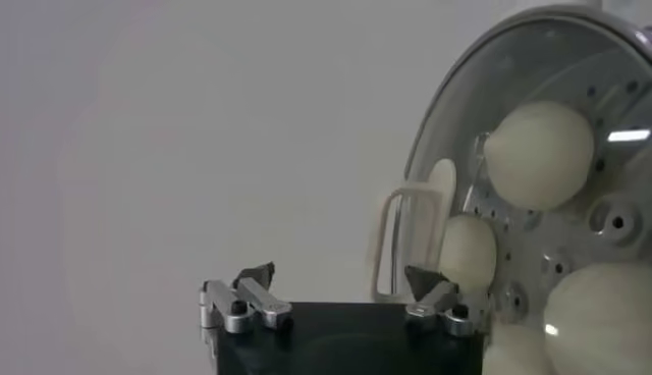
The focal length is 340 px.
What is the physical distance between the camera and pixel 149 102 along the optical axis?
52.2 cm

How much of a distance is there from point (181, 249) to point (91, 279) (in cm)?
15.6

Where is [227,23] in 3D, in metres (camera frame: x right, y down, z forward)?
(-0.155, -0.255, 0.515)

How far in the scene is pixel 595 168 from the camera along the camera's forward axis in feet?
0.720

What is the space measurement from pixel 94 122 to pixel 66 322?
1.087ft

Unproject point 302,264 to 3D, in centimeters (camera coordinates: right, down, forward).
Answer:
(-4.4, 12.8, 56.8)

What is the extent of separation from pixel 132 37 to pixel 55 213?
304 millimetres

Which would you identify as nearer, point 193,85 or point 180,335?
point 193,85

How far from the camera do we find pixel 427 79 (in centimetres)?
55.1

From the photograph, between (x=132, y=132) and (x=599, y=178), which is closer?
(x=599, y=178)

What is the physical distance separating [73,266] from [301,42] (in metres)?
0.516

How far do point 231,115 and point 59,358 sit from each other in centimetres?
49.3

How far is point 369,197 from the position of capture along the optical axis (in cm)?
56.6

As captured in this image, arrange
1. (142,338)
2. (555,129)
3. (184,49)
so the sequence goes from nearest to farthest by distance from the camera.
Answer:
(555,129), (184,49), (142,338)

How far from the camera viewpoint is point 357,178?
1.837 feet

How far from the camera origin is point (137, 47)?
511 millimetres

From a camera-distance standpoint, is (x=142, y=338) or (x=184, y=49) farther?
(x=142, y=338)

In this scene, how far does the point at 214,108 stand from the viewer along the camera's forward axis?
0.528 meters

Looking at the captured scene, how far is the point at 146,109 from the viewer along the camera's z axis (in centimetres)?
52.2

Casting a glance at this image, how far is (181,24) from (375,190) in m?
0.400

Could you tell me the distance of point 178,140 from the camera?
531mm

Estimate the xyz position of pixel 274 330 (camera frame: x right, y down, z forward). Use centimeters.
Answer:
(-2.3, 6.1, 14.5)

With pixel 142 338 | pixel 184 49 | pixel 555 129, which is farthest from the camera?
pixel 142 338
